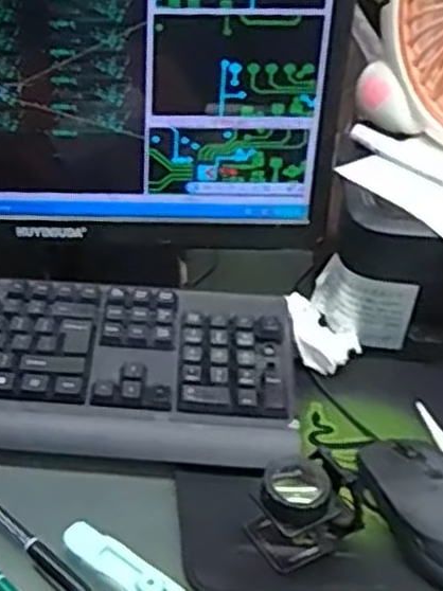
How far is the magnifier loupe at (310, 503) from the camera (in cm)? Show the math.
Edges: (246, 534), (358, 480)
Physical size ≈ 7.5 cm
Size in the image = √((358 − 246)² + (534 − 480)²) = 124 px
Focal length ≈ 800 px
Depth = focal length × physical size / size in the image = 800 × 7.5 / 124 = 48.4 cm
